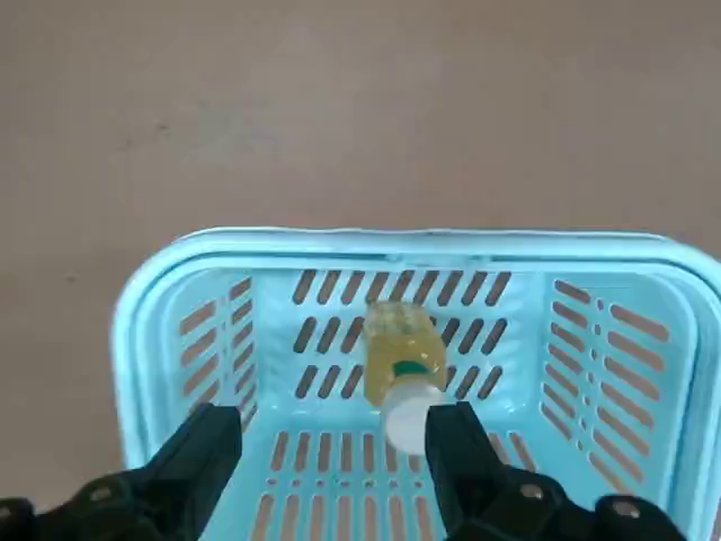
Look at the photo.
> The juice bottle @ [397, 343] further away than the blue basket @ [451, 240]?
Yes
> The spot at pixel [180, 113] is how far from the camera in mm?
361 mm
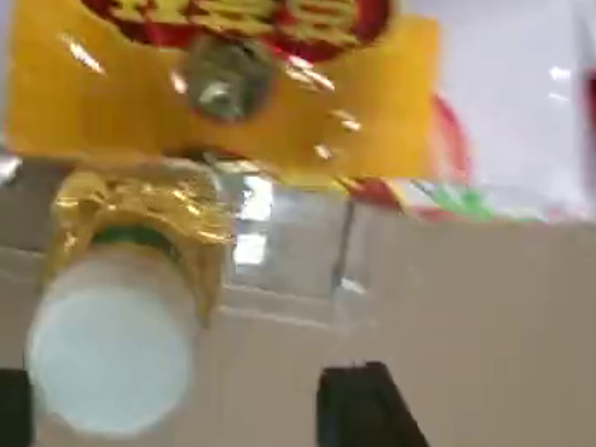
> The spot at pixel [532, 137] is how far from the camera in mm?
136 mm
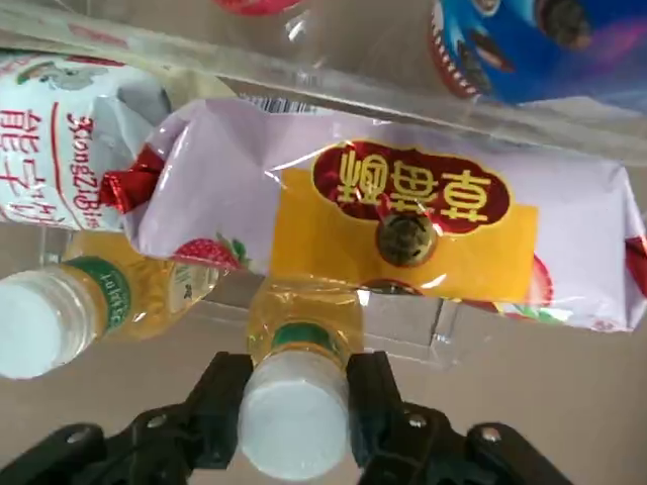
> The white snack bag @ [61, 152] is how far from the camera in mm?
124 mm
